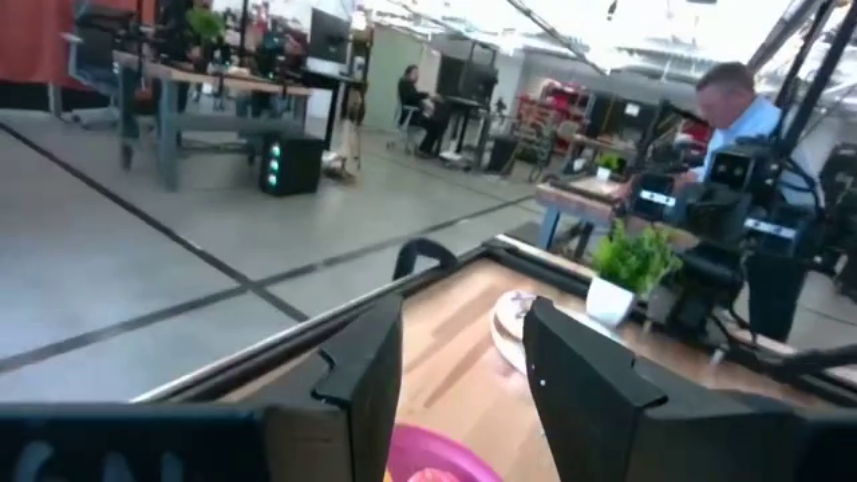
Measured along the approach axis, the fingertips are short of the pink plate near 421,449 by 18.8 centimetres.
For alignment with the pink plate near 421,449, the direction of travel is left.
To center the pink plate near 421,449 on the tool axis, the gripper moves 2.0 centimetres left and 23.2 centimetres down.
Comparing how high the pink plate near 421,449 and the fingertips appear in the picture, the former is lower.
